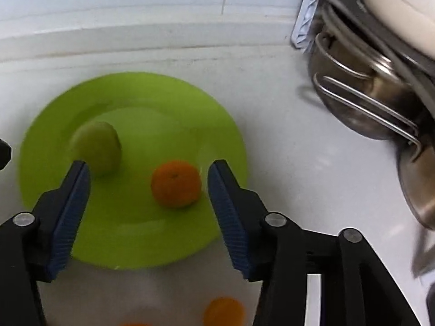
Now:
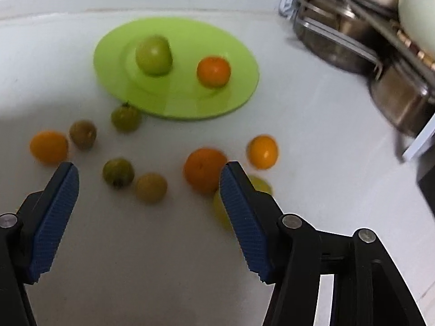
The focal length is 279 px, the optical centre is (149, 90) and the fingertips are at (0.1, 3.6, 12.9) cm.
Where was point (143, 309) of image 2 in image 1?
out of view
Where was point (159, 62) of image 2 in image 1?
[103, 162]
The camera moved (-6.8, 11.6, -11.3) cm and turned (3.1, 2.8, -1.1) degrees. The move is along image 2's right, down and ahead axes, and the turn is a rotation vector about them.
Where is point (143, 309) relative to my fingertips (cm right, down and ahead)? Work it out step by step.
In image 1: out of view, so can't triangulate
Estimated depth ≈ 16.1 cm
Right of the camera ≈ -0.4 cm
Down from the camera ≈ 16.5 cm
Offset = (right, down, depth) − fingertips = (-0.4, 16.5, 16.1) − (0.1, 3.6, 12.9) = (-0.5, 12.9, 3.2) cm
Would the fingertips close on that exact spot? no
